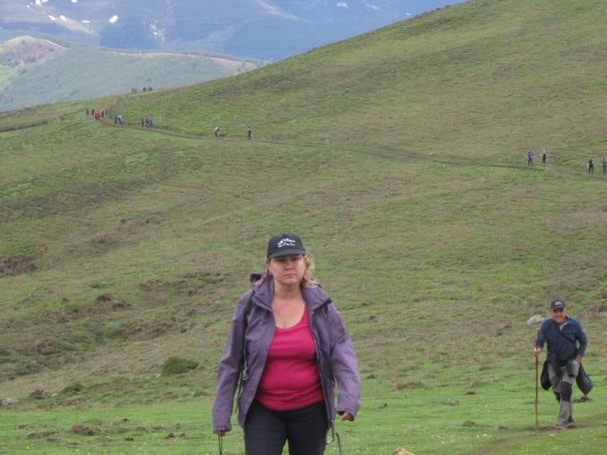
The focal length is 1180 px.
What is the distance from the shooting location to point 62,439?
94.6ft

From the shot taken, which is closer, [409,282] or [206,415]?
[206,415]

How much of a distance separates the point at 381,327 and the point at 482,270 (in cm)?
1362

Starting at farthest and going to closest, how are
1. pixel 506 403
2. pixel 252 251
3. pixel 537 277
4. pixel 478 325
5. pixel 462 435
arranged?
pixel 252 251 > pixel 537 277 > pixel 478 325 > pixel 506 403 > pixel 462 435

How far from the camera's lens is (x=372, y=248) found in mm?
72913

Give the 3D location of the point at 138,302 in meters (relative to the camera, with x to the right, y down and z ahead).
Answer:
(-9.05, 4.12, 65.08)

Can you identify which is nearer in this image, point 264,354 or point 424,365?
point 264,354

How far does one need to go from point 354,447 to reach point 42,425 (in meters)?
11.3

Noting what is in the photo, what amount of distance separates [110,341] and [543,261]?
23.7 m

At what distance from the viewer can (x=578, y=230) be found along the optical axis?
70.4 metres

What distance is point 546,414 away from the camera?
2933 cm

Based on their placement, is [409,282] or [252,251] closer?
[409,282]

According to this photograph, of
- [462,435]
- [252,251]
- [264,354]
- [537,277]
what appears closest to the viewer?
[264,354]

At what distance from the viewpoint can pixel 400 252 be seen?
71.1 metres

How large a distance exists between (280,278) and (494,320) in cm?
4031

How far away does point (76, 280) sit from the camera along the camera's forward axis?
7233 cm

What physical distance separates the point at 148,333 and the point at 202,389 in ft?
53.5

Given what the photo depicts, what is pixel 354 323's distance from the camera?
54.6 meters

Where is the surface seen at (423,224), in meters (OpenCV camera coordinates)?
(7.91, -0.17, 77.87)

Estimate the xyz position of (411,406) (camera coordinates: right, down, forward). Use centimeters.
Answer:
(308, 511, 3354)

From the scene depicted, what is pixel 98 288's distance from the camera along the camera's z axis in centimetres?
6840

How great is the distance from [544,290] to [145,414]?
28.0 meters

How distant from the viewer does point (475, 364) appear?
42417 millimetres
